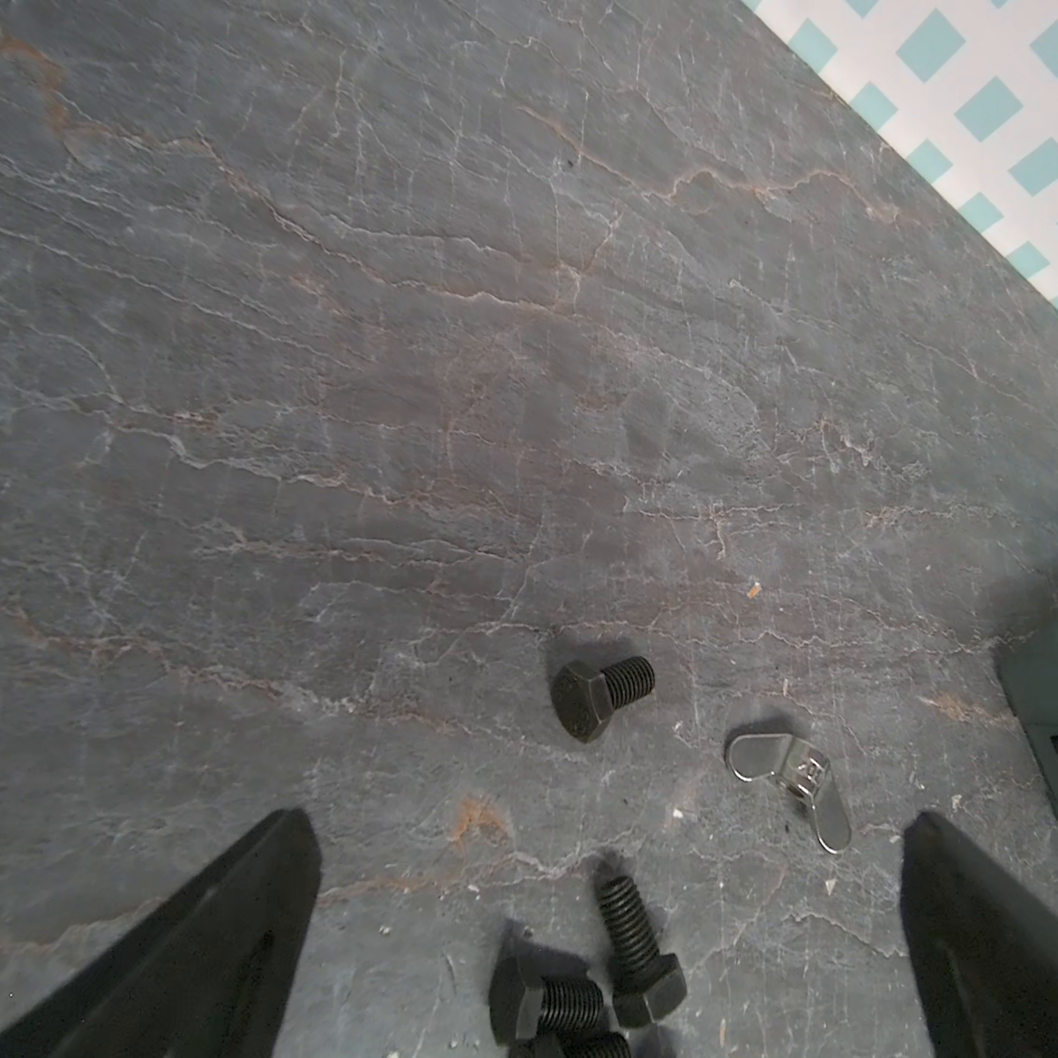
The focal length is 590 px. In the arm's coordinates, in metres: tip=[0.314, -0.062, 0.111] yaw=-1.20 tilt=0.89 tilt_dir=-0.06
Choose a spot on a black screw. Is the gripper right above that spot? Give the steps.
Black screw: pixel (533, 1004)
Where the gripper would land: (440, 789)
Gap right in the picture ≈ 0.025 m
Gap up in the picture ≈ -0.051 m
Picture right, in the arm's axes = (cos(yaw), sin(yaw)) = (cos(-1.20), sin(-1.20)) = (0.362, -0.932)
Picture up, in the arm's axes = (-sin(yaw), cos(yaw)) = (0.932, 0.362)
Move = gap right × picture right + gap up × picture up = 0.025 × (0.362, -0.932) + (-0.051) × (0.932, 0.362) = (-0.038, -0.042) m
Target = tip + move = (0.314, -0.062) + (-0.038, -0.042) = (0.276, -0.104) m
Distance to move = √((-0.038)² + (-0.042)²) = 0.057 m
Lined up (within 0.02 m)? 0.057 ≥ 0.02, so no
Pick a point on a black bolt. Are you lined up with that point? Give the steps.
Black bolt: pixel (586, 692)
Where the gripper would land: (440, 789)
Gap right in the picture ≈ 0.039 m
Gap up in the picture ≈ 0.027 m
Picture right, in the arm's axes = (cos(yaw), sin(yaw)) = (cos(-1.20), sin(-1.20)) = (0.362, -0.932)
Picture up, in the arm's axes = (-sin(yaw), cos(yaw)) = (0.932, 0.362)
Move = gap right × picture right + gap up × picture up = 0.039 × (0.362, -0.932) + 0.027 × (0.932, 0.362) = (0.039, -0.027) m
Target = tip + move = (0.314, -0.062) + (0.039, -0.027) = (0.353, -0.089) m
Distance to move = √(0.039² + (-0.027)²) = 0.047 m
Lined up (within 0.02 m)? 0.047 ≥ 0.02, so no
